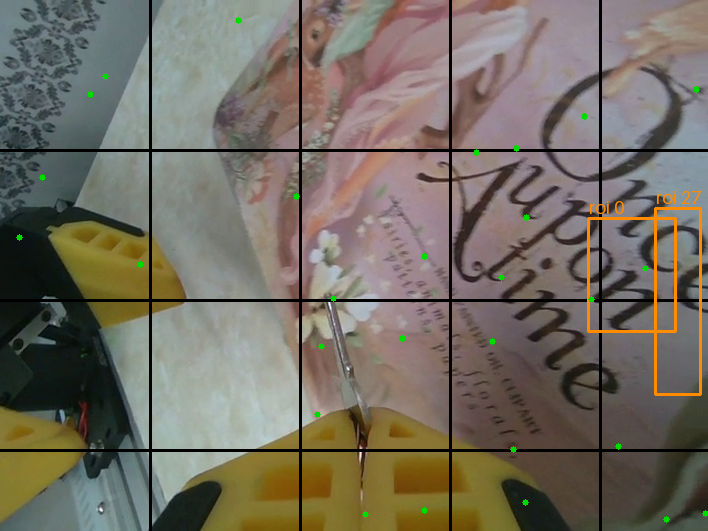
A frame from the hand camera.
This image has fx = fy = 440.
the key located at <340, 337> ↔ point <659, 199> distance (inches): 3.2
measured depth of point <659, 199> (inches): 3.4
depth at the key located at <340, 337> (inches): 4.7
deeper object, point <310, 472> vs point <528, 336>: point <528, 336>
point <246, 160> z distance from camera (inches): 7.1
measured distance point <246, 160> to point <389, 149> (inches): 2.9
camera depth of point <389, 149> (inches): 5.3
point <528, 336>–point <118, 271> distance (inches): 7.1
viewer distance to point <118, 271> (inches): 7.8
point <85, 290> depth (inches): 8.2
